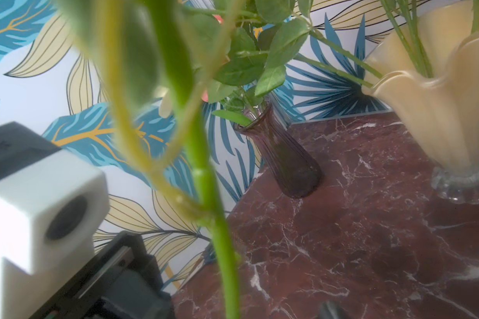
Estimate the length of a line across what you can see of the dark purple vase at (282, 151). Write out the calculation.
Real size ≈ 7.7 cm
Edge pixels: (267, 163), (296, 141)
Apparent size = √((296 − 267)² + (163 − 141)²) = 36 px
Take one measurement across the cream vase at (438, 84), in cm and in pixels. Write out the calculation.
Real size ≈ 24.8 cm
Edge pixels: (433, 187), (443, 6)
Apparent size = √((443 − 433)² + (187 − 6)²) = 181 px
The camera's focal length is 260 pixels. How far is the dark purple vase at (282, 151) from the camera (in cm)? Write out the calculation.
Distance = focal length × real size / apparent size = 260 × 7.7 / 36 = 55.6 cm
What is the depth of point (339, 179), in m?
0.568
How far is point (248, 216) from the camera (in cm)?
68.8
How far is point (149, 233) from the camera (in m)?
0.697
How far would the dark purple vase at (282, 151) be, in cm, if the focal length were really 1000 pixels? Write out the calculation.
Distance = focal length × real size / apparent size = 1000 × 7.7 / 36 = 213.9 cm
